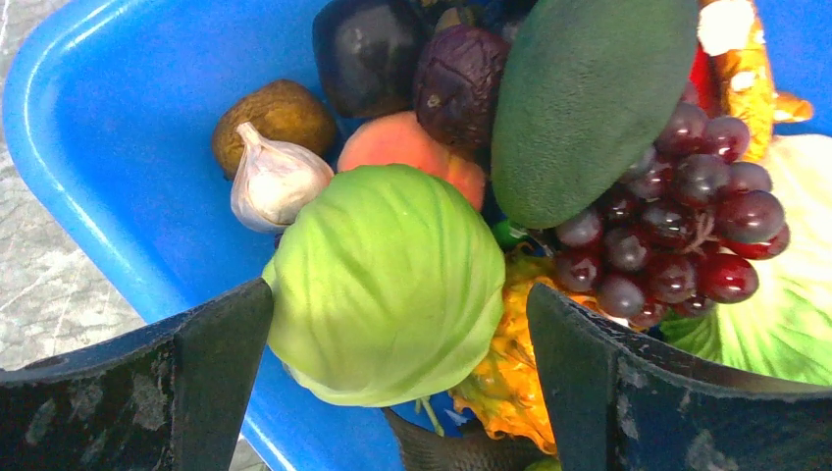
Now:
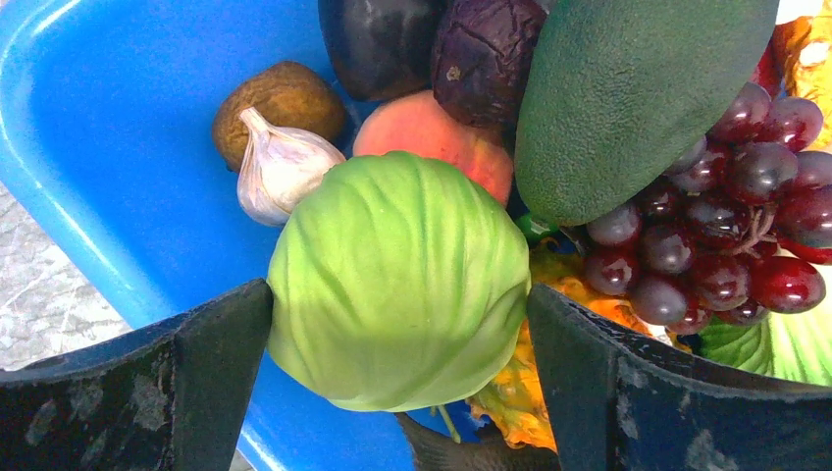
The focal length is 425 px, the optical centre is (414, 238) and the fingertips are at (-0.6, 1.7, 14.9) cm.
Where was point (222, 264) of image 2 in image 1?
[221, 264]
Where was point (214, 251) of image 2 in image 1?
[214, 252]
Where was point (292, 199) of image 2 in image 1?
[274, 210]
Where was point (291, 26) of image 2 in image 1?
[287, 48]
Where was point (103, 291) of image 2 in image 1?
[118, 285]
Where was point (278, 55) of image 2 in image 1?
[274, 74]
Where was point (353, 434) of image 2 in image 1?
[342, 427]
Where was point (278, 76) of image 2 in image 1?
[274, 92]
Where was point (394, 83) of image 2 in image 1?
[378, 103]
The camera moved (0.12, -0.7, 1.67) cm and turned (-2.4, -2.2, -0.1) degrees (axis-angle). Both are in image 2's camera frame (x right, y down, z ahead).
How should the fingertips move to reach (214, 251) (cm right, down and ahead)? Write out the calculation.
Same point in image 1: (214, 252)
Lens distortion: small
With the camera's turn undone = (214, 252) rotated by (2.4, 2.2, 0.1) degrees = (234, 234)
Disparity in x = 234 - 214 = 20 px
Pixels from centre = 234 - 414 = -180 px
Depth = (focal length * move right - pixels from centre * move ahead) / disparity = (425 * 0.12 - (-180) * 1.67) / 20 = (51 - (-300.6)) / 20 = 351.6 / 20 = 17.6 cm
Right of the camera = (x - centre x) * depth / focal length = (214 - 414) * 17.6 / 425 = -8.3 cm
Down from the camera = (y - centre y) * depth / focal length = (251 - 238) * 17.6 / 425 = 0.5 cm
From the fingertips = (right, down, depth) - fingertips = (-8.3, 0.5, 17.6) - (-0.6, 1.7, 14.9) = (-7.7, -1.2, 2.7) cm
Would closing now pinch that exact spot? no
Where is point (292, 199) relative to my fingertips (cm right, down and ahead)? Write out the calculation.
Same point in image 1: (274, 210)
Lens distortion: small
With the camera's turn undone = (274, 210) rotated by (2.4, 2.2, 0.1) degrees = (291, 192)
Disparity in y = 192 - 199 = -7 px, too small to triangulate
Estimated depth: about 17.8 cm
Right of the camera = (x - centre x) * depth / focal length = (292 - 414) * 17.8 / 425 = -5.1 cm
Down from the camera = (y - centre y) * depth / focal length = (199 - 238) * 17.8 / 425 = -1.6 cm
From the fingertips = (right, down, depth) - fingertips = (-5.1, -1.6, 17.8) - (-0.6, 1.7, 14.9) = (-4.5, -3.3, 2.9) cm
Would closing now pinch that exact spot? no
